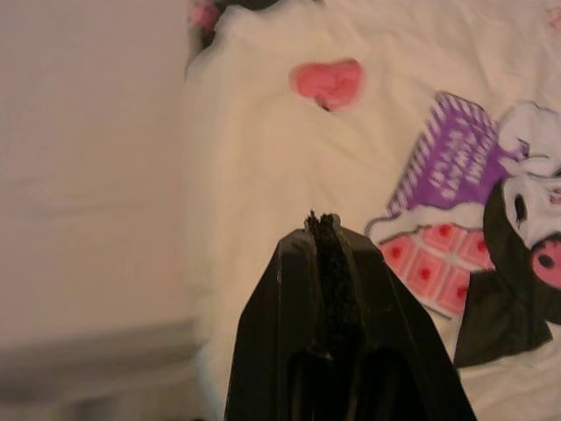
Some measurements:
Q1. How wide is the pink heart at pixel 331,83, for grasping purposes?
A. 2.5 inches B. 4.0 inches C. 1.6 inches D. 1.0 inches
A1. A

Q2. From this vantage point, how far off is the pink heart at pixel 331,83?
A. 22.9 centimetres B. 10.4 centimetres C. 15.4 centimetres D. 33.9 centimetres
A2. D

